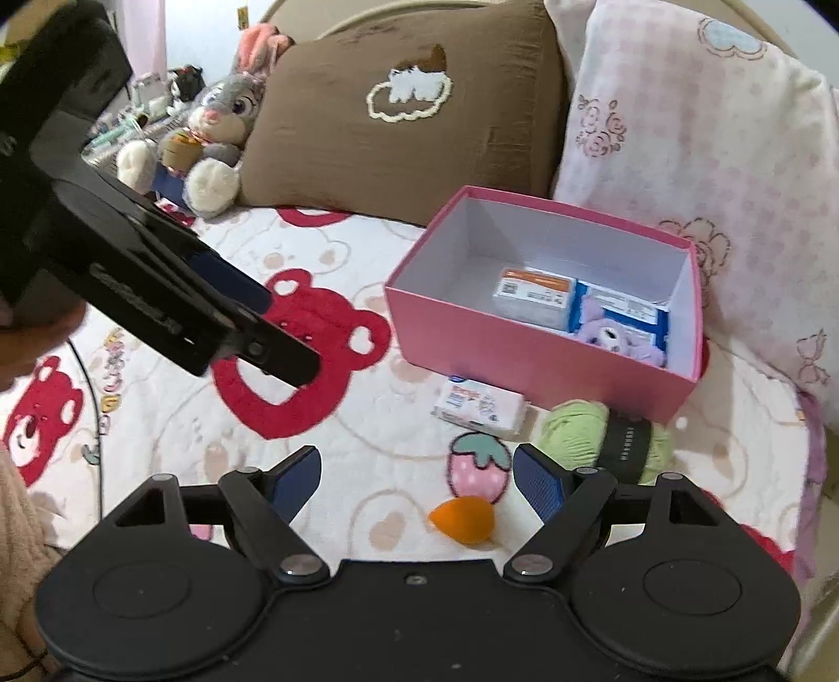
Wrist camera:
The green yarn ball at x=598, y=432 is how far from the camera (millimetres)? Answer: around 273 millimetres
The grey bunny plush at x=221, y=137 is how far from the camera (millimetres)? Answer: around 659 millimetres
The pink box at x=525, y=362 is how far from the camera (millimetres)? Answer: around 325 millimetres
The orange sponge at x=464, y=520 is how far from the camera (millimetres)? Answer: around 287 millimetres
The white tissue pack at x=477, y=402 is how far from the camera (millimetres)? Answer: around 360 millimetres
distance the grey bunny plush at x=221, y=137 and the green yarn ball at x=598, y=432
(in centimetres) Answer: around 86.5 centimetres
